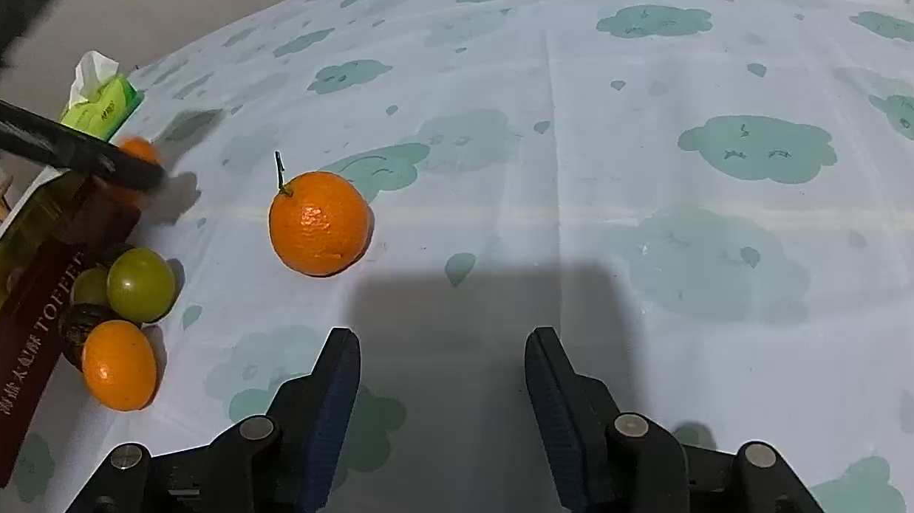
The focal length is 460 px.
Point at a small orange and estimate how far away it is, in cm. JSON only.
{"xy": [318, 220], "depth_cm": 15.8}
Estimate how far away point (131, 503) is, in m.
0.050
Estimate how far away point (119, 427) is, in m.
0.153
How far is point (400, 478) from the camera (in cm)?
11.3
